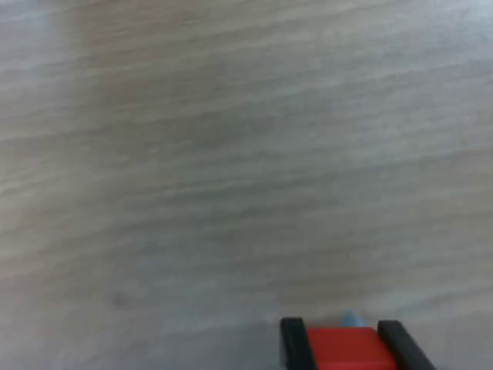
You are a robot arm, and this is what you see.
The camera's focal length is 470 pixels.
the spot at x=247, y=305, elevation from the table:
0.00 meters
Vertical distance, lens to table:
0.17 meters
